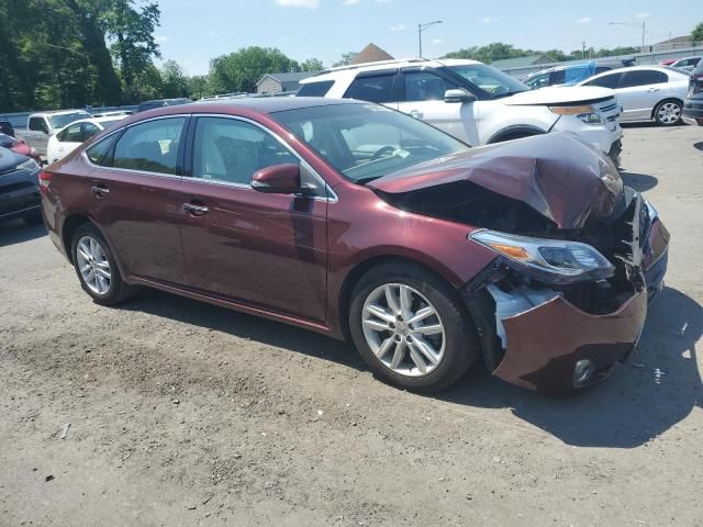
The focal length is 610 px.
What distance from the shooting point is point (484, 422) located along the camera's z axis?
10.6ft

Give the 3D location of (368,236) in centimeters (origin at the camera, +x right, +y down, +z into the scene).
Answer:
(10, -15, 346)

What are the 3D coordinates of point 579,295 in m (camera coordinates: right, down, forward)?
(1.17, 0.17, 3.12)

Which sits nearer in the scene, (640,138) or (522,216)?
(522,216)

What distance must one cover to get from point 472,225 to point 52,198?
4.11 meters

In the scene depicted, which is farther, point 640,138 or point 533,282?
point 640,138

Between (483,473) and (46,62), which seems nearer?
(483,473)

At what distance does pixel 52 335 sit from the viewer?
4.93m

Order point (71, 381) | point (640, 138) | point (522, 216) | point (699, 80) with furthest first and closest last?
point (640, 138)
point (699, 80)
point (71, 381)
point (522, 216)

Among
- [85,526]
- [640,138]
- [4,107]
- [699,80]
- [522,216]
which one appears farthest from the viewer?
[4,107]

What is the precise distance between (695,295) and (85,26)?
5623 centimetres

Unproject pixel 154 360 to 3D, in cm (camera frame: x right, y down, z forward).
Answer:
(-141, 69, 432)

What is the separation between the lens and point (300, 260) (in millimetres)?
3809

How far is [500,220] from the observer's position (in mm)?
3330

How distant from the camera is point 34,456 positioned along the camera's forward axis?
3281 mm

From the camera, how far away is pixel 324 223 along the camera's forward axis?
3666 millimetres

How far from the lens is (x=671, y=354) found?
372 cm

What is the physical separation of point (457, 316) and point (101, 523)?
1965 mm

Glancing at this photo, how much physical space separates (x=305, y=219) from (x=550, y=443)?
1876mm

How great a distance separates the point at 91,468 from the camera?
313cm

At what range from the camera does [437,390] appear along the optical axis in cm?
346

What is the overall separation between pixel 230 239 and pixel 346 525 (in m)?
2.16

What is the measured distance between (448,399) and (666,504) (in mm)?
1235
